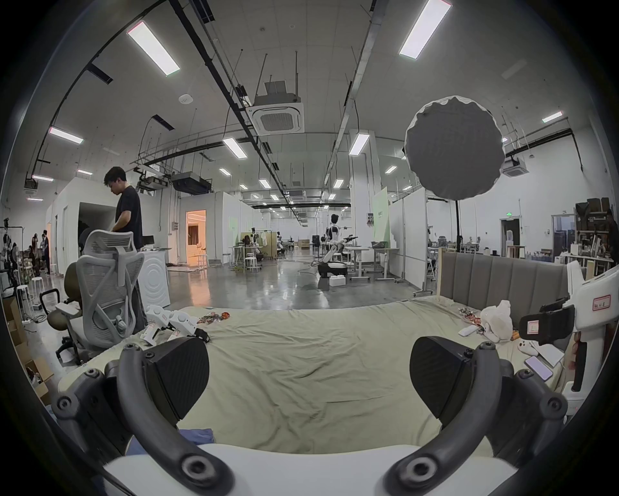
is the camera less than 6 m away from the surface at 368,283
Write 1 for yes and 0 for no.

1

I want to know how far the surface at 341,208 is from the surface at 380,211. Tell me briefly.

The estimated distance from the surface at 380,211 to the surface at 341,208 is 3.3 m.

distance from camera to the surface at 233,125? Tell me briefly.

Along the camera's viewing axis, the surface at 233,125 is 4.7 m out.

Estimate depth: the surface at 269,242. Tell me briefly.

The z-distance from the camera to the surface at 269,242 is 7.3 m.

